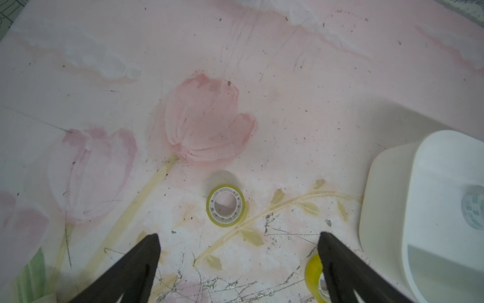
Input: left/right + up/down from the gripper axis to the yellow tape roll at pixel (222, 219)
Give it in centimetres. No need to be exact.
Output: left 2 centimeters, then down 6 centimeters
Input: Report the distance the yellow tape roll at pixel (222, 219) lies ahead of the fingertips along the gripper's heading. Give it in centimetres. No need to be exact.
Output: 7 centimeters
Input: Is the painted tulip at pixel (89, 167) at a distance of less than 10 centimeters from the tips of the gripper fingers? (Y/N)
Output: N
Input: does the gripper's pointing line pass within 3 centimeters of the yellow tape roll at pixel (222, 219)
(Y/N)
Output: N
